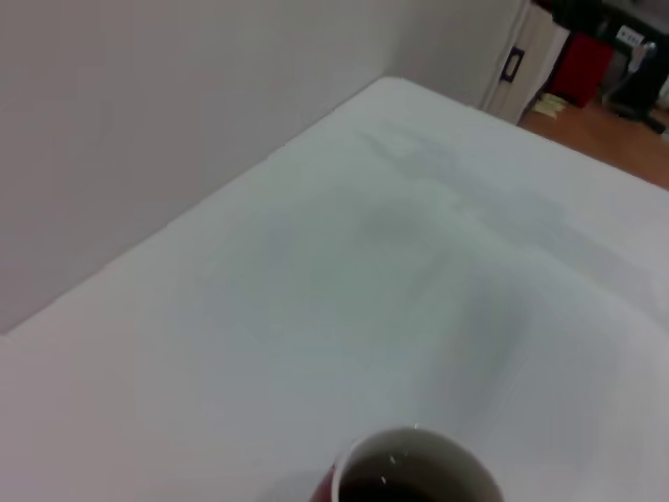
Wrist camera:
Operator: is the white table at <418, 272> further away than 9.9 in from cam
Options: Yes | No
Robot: Yes
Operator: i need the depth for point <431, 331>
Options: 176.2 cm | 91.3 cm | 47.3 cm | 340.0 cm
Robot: 47.3 cm
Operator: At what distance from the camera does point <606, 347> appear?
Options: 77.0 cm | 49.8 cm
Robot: 49.8 cm
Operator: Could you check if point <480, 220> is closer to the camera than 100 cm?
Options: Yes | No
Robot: Yes
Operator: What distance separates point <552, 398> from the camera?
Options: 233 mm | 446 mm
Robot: 446 mm
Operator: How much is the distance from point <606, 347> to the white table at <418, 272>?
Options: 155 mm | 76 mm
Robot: 155 mm
